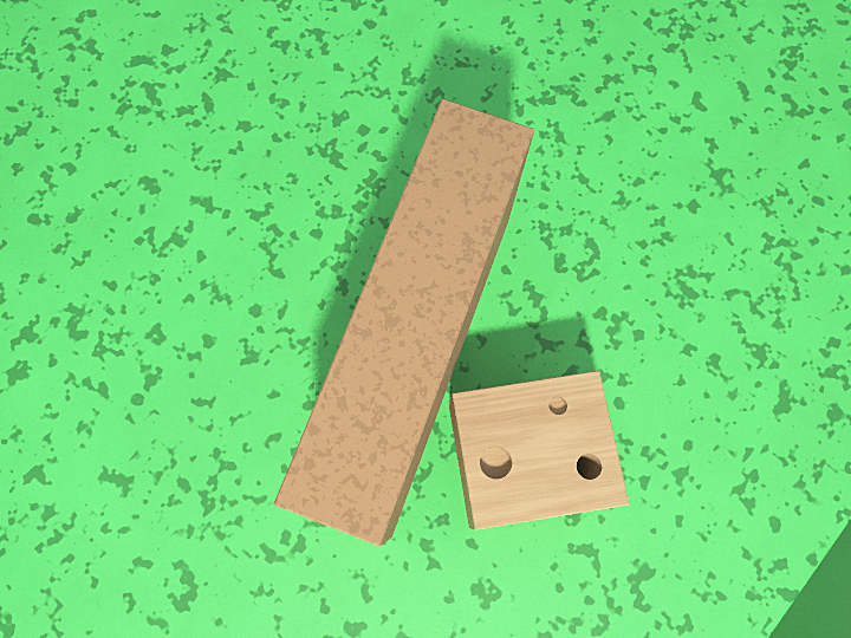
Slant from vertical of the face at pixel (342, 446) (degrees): 90°
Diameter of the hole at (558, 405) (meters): 0.009 meters
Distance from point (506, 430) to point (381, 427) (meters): 0.086 meters
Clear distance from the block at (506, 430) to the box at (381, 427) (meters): 0.005 meters
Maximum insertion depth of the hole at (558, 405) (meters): 0.005 meters
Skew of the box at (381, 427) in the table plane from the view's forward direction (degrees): 20°
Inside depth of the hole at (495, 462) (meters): 0.008 meters
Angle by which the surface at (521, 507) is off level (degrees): 0°
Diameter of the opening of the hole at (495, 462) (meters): 0.016 meters
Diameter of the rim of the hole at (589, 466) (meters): 0.013 meters
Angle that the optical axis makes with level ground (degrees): 75°
